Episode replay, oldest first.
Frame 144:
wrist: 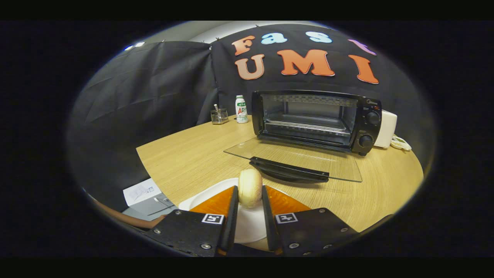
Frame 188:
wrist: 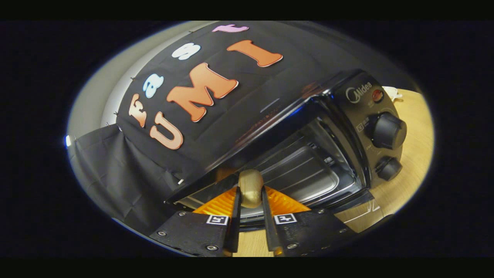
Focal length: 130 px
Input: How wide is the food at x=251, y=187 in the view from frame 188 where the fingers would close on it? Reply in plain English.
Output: 2.6cm or so.
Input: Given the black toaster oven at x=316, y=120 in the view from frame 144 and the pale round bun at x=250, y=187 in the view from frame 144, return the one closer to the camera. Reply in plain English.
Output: The nearer one is the pale round bun.
